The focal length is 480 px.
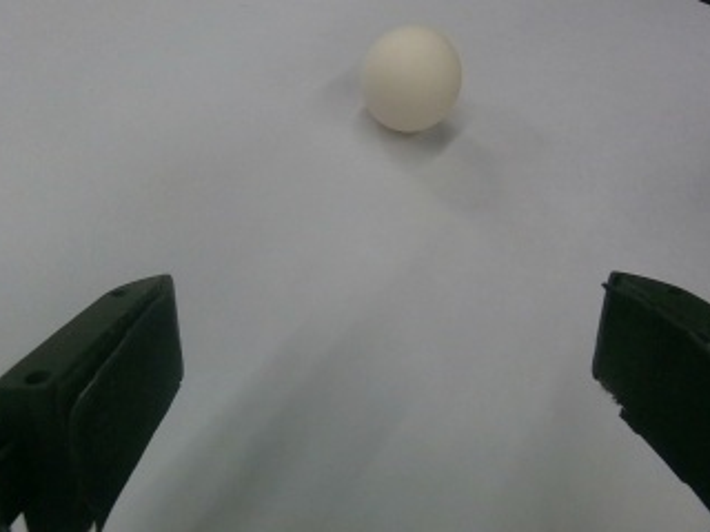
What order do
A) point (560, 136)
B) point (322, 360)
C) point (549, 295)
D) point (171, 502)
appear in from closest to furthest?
point (171, 502) → point (322, 360) → point (549, 295) → point (560, 136)

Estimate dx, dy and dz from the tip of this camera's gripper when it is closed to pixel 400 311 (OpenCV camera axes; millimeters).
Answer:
(8, 8, 42)

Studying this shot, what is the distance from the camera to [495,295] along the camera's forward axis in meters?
0.164

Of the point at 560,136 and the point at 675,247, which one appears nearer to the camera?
the point at 675,247

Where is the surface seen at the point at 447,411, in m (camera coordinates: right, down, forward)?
(0.026, 0.042, 0.139)

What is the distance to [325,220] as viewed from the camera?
0.171 meters

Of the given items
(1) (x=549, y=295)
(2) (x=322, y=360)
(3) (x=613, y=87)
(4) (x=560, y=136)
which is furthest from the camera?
(3) (x=613, y=87)

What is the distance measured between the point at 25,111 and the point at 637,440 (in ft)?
0.788

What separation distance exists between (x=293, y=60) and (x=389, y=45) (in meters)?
0.061

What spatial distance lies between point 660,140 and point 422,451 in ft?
0.623

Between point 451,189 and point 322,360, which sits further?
point 451,189

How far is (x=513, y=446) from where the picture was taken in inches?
5.38

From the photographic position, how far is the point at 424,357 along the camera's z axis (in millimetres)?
148

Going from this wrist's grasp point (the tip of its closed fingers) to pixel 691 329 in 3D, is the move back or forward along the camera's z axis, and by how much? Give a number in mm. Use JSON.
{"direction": "back", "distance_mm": 46}

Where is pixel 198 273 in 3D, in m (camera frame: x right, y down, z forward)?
(-0.050, 0.002, 0.151)

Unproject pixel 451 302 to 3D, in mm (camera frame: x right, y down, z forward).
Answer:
(32, 12, 160)

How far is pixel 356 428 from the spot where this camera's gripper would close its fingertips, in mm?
44

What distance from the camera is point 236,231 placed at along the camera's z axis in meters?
0.163

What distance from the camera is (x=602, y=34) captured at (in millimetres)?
274

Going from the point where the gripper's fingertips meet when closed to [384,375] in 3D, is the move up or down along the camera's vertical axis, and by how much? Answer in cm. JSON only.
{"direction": "down", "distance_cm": 2.6}

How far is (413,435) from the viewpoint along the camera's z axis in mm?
134

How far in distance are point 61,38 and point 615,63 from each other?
0.899ft

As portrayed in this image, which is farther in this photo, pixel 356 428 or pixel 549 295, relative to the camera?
pixel 549 295

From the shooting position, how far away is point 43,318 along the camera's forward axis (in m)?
0.136

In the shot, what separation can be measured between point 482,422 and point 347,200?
0.089m

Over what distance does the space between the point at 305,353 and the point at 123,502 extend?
59 millimetres

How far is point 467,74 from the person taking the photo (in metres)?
0.234
